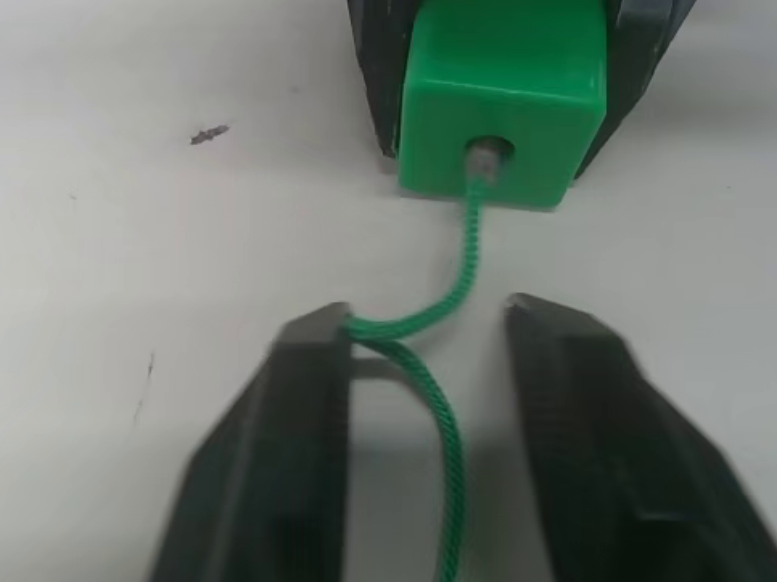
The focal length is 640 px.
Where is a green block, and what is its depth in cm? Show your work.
Location: (509, 42)
Opposite edges: (407, 67), (606, 89)
Size in pixels = sqrt((606 - 407)^2 + (89 - 67)^2) = 200 px
True size: about 2.8 cm
Distance = focal length * true size / size in pixels = 640 * 2.8 / 200 = 9.0 cm
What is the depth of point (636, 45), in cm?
9.1
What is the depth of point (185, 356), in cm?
10.2
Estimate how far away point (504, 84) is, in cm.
8.7
